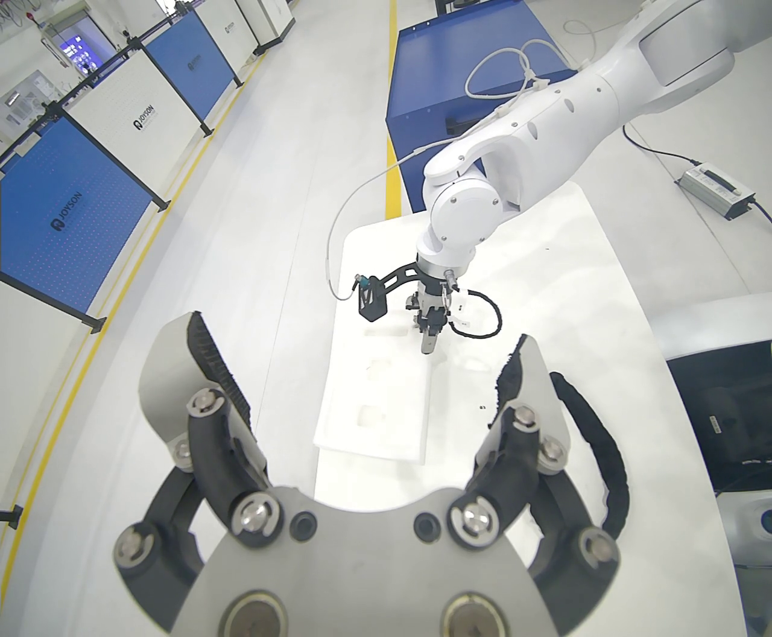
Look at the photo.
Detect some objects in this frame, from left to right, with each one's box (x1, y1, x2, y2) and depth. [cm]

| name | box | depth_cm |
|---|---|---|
| white partition panel | [68, 51, 198, 192] | 273.2 |
| blue partition panel | [146, 12, 233, 119] | 327.5 |
| white partition panel | [195, 0, 258, 72] | 397.7 |
| blue metal cabinet | [386, 0, 575, 212] | 64.6 |

